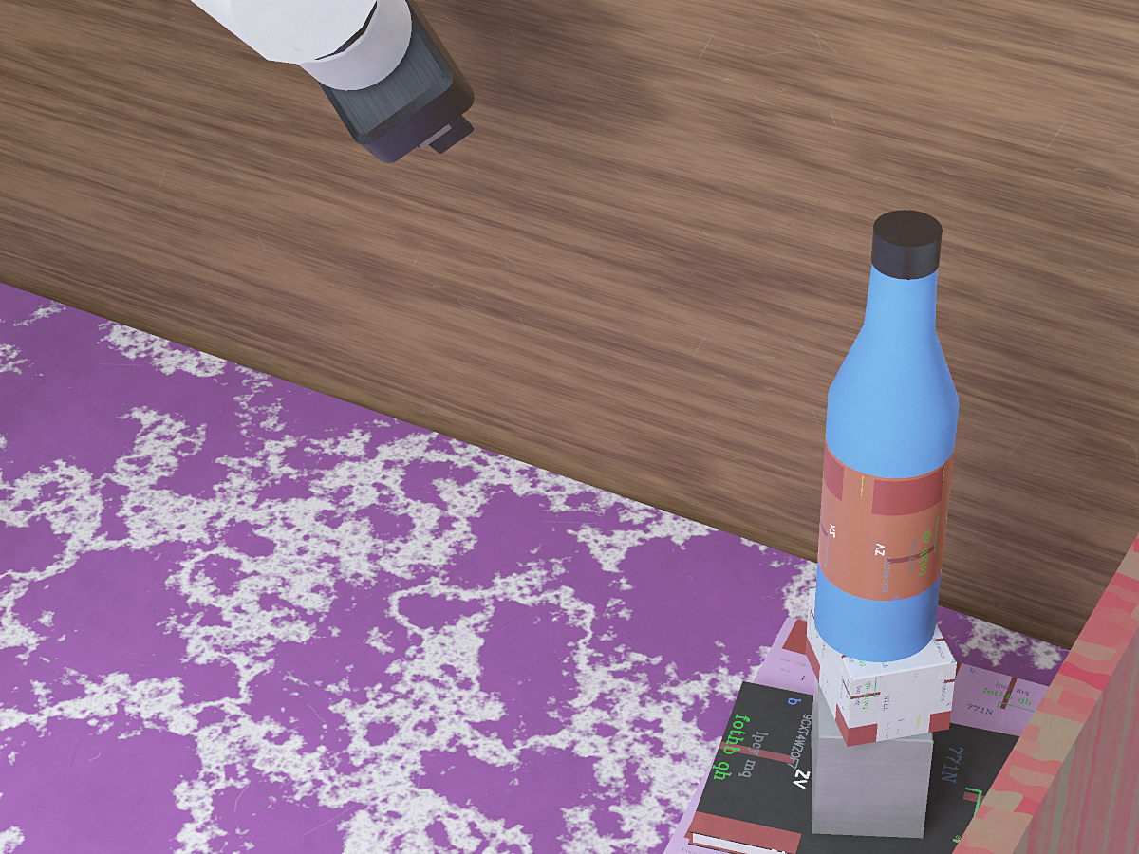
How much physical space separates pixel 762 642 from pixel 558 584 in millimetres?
130

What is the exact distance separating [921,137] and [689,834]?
38.3 centimetres

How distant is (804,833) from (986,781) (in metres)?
0.105

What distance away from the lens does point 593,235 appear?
4.492ft

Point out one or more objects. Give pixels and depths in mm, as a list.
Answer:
- bottle (888, 457): 1066 mm

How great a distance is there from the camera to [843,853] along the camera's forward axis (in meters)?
1.202

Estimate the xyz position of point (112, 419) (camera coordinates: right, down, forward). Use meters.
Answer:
(-0.299, -0.005, 1.537)

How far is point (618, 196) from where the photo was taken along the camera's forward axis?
1343 mm

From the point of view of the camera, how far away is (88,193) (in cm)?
157.7

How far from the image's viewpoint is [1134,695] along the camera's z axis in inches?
40.81

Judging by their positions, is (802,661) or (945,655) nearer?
(945,655)

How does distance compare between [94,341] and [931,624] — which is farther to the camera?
[94,341]

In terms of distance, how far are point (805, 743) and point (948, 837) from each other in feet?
0.318

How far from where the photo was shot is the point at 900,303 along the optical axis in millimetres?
1033

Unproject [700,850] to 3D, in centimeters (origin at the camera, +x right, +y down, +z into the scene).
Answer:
(6.8, 22.0, 121.8)

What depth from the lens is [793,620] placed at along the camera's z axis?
1358 mm

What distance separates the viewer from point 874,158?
1.240 metres
